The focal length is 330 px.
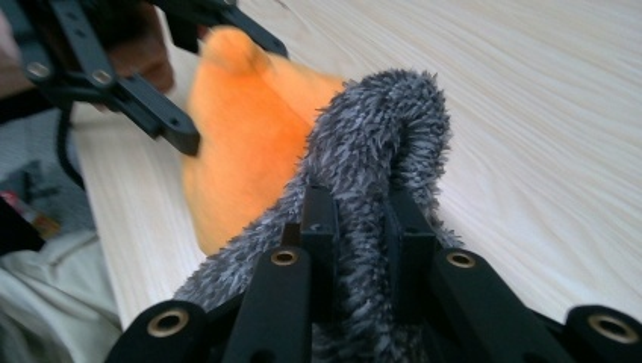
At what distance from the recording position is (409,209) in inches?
3.26

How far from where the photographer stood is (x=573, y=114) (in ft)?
0.81

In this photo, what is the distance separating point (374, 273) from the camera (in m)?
0.08

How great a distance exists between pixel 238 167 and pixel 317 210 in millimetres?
69

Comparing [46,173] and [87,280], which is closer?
[87,280]

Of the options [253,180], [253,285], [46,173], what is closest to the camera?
[253,285]

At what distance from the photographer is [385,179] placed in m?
0.09

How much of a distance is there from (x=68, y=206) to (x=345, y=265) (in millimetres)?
1350

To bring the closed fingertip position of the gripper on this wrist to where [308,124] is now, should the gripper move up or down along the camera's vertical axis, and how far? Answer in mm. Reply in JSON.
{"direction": "up", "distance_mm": 30}

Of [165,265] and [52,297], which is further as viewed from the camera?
[52,297]

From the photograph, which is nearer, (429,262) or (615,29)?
(429,262)

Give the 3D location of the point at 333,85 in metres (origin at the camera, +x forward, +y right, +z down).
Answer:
(0.144, 0.006, -0.042)

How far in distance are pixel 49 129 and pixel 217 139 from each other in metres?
1.65

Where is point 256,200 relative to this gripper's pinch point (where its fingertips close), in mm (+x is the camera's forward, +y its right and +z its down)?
(20, -35, 1)

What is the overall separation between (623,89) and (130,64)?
1.144 feet

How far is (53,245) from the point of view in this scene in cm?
37.0

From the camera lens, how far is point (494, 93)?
0.27m

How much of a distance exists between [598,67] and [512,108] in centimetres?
8.7

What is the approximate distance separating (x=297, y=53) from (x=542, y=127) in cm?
22.8

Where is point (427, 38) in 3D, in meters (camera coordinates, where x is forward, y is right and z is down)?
(0.319, 0.104, -0.139)

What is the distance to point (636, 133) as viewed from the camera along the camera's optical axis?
22.9cm

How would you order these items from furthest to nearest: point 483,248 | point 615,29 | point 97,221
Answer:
point 615,29, point 97,221, point 483,248

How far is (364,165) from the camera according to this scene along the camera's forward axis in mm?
92

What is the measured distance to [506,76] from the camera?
0.28 metres

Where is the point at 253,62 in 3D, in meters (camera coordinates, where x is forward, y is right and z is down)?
(0.144, -0.029, -0.052)

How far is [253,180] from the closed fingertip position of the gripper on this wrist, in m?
0.04

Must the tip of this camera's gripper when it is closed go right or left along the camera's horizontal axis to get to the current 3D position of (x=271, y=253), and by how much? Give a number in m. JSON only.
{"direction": "left", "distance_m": 0.019}
